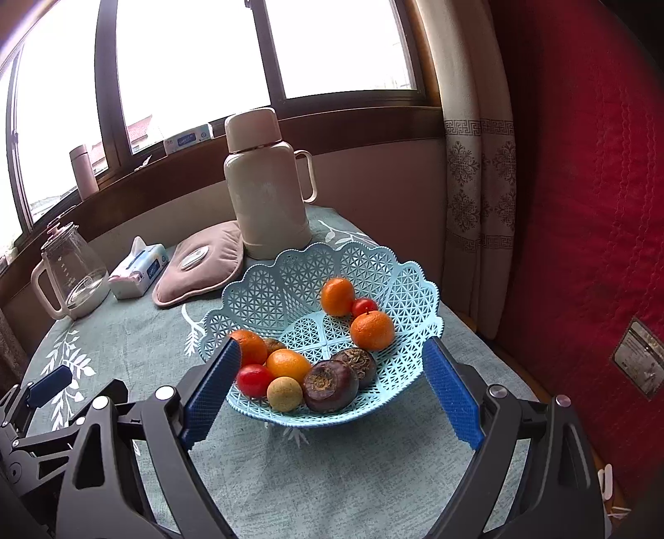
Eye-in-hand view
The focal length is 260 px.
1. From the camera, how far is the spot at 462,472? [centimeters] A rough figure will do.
11 cm
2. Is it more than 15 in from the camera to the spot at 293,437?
no
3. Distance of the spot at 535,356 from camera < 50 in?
yes
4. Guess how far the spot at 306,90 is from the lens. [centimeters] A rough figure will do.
64 cm
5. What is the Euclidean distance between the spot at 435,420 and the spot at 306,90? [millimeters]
840 mm
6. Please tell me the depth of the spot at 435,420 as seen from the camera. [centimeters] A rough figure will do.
16 cm
